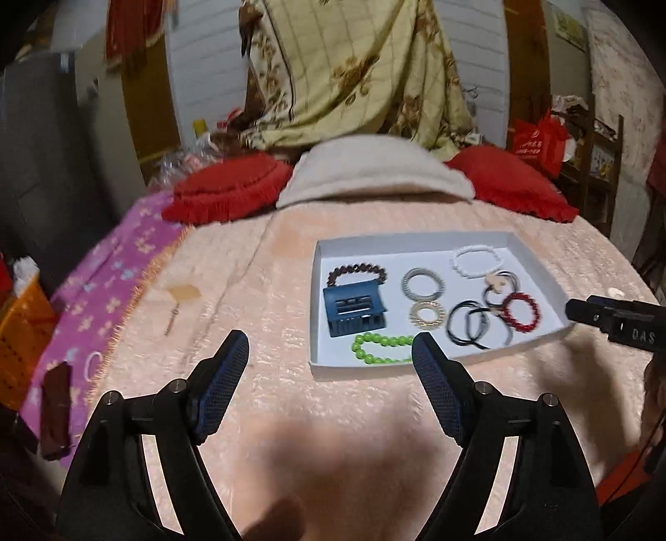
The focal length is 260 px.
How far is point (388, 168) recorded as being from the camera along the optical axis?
49.5cm

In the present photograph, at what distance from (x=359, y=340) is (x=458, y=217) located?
0.349 m

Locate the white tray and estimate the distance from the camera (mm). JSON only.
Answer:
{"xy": [528, 277], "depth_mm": 310}

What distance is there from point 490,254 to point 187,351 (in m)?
0.463

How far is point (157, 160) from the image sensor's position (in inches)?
42.49

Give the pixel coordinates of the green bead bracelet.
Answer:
(381, 347)

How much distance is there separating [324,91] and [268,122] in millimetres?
268

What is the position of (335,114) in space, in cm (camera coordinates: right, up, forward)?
(2.5, 63.4, 88.9)

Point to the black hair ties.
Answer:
(475, 327)

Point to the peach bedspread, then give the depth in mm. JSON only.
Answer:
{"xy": [258, 291], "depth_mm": 334}

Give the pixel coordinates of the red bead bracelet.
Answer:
(520,311)

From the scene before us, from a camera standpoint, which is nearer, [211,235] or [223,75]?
[211,235]

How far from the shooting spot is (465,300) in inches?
11.47

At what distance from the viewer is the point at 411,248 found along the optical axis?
377 millimetres

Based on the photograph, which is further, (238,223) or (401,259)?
(238,223)

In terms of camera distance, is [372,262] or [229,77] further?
[229,77]

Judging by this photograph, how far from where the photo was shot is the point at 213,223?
0.525 metres

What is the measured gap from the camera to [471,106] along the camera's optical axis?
950mm

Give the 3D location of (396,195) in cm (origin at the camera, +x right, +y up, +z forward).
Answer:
(15.2, 17.5, 55.1)

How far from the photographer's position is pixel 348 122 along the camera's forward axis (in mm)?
851

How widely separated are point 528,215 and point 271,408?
2.109 ft

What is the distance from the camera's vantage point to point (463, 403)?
64 millimetres
